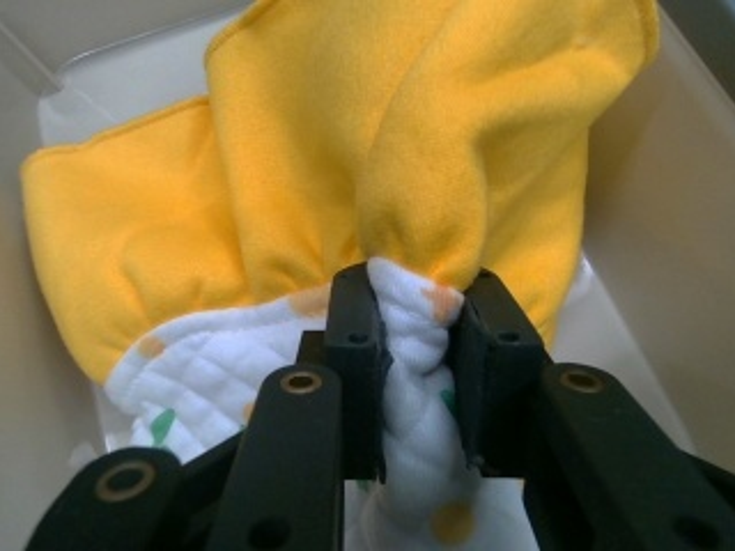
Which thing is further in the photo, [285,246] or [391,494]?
[285,246]

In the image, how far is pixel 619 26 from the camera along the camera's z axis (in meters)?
0.089

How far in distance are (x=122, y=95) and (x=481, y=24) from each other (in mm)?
171

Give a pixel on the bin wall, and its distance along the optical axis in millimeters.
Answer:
(720, 285), 125 millimeters

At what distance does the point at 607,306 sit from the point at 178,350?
136 millimetres

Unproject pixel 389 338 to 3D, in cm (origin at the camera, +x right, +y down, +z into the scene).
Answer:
(0.4, 1.1, 9.0)

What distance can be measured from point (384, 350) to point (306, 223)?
45mm

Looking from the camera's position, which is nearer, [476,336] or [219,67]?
[476,336]

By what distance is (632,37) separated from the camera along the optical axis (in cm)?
9.0

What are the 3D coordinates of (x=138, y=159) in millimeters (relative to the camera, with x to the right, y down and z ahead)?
(-74, -37, 158)

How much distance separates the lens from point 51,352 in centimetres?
15.4

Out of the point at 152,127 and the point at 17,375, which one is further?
the point at 152,127

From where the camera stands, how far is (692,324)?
0.138 metres

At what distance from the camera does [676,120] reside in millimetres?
120

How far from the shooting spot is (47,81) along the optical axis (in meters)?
0.195

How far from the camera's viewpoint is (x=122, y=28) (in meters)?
0.198

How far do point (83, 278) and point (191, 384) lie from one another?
0.053 m

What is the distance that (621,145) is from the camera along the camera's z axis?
0.458 ft
